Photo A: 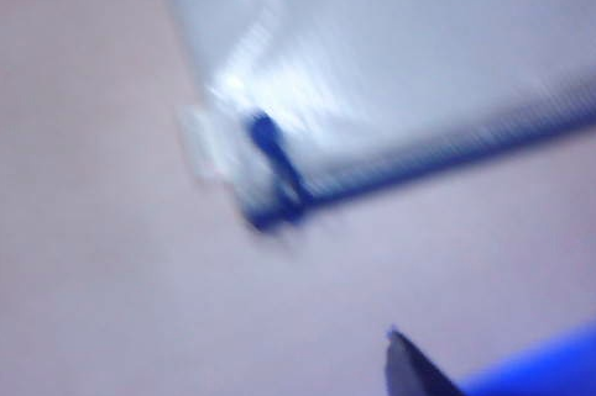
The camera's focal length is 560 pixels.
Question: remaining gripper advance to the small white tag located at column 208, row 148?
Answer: Roughly 18.3 cm

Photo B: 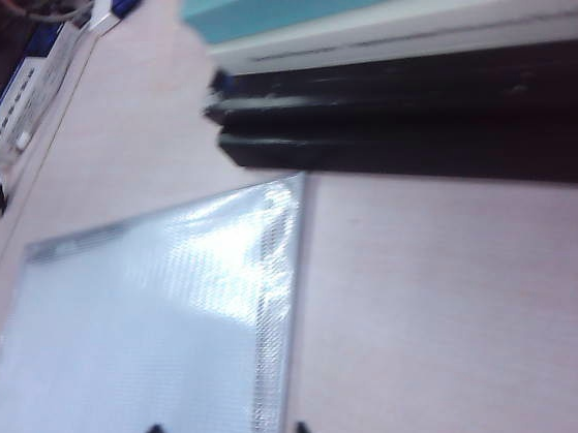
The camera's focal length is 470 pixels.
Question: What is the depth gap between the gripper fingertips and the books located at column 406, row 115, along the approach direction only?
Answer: Roughly 15.3 cm

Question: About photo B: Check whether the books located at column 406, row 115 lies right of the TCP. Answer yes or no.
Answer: Yes

